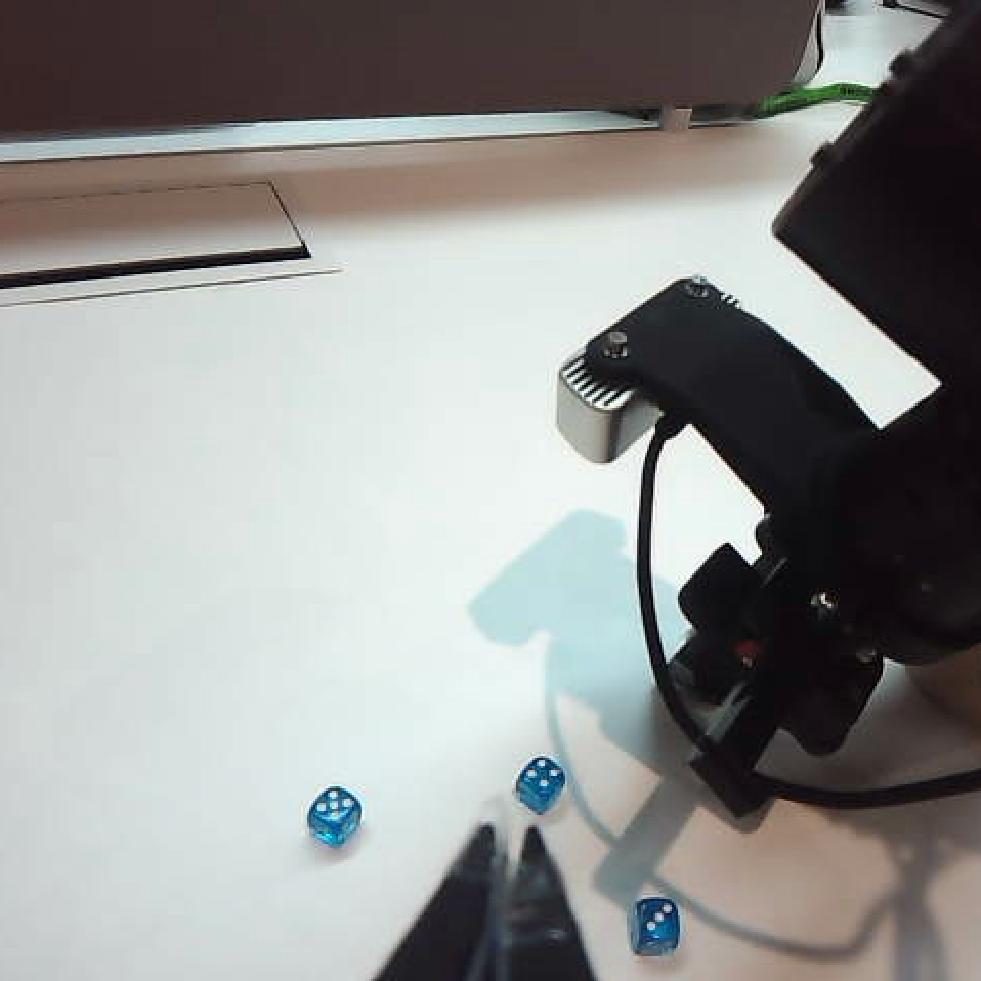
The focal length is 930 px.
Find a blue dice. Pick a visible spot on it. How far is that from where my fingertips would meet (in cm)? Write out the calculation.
Where the fingertips would meet: pixel (504, 864), depth ≈ 9.5 cm
Blue dice: pixel (334, 816), depth ≈ 26.5 cm
Ahead = object depth − fingertip depth = 26.5 − 9.5 = 17.0 cm
Right of the fingertips ≈ -6.5 cm
Down from the fingertips ≈ 5.4 cm
Distance = √(ahead² + right² + down²) = √(17.0² + (-6.5)² + 5.4²) = 19.0 cm
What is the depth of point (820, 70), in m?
0.902
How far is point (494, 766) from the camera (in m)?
0.297
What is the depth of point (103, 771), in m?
0.278
